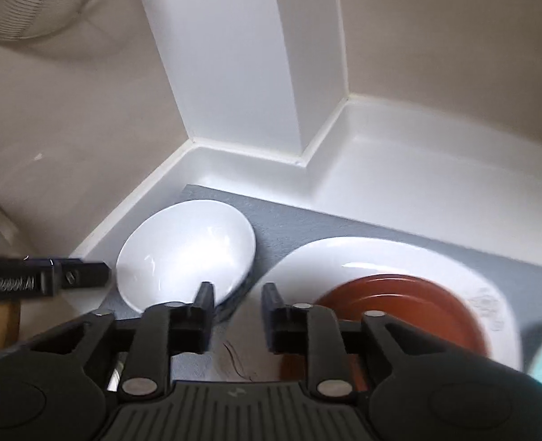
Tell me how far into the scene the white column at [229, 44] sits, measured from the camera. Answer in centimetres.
26.8 cm
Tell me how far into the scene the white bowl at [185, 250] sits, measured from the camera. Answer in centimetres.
27.7 cm
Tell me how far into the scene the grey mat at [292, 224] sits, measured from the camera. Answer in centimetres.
32.5 cm
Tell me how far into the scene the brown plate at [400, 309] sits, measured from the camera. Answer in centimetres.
23.7 cm
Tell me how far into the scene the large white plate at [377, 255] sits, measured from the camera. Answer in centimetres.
25.9 cm
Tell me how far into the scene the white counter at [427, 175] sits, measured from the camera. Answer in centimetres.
35.9 cm
